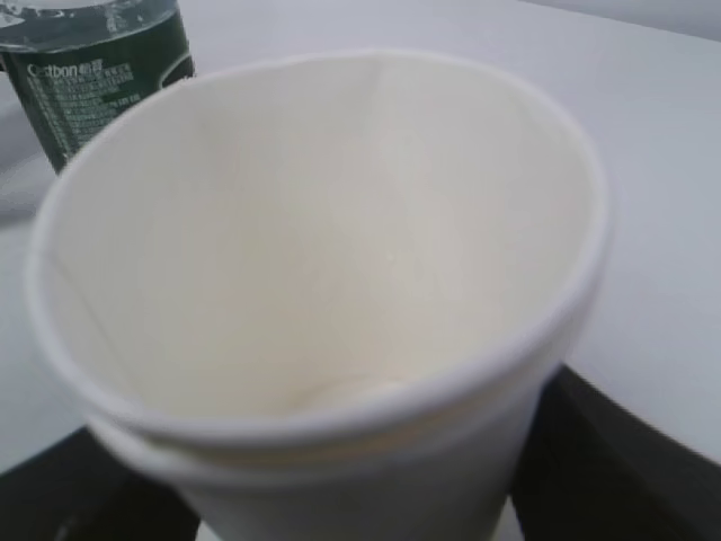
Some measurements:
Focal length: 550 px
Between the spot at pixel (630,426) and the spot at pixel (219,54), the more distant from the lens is the spot at pixel (219,54).
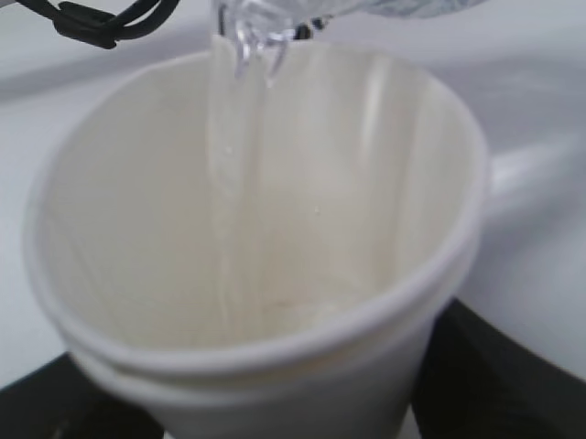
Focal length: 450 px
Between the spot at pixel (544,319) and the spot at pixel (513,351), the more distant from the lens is the spot at pixel (544,319).
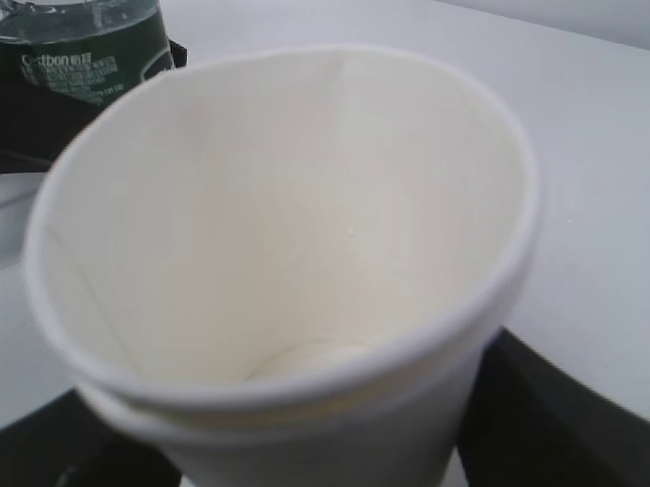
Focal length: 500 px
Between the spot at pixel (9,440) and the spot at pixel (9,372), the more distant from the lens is the spot at pixel (9,372).
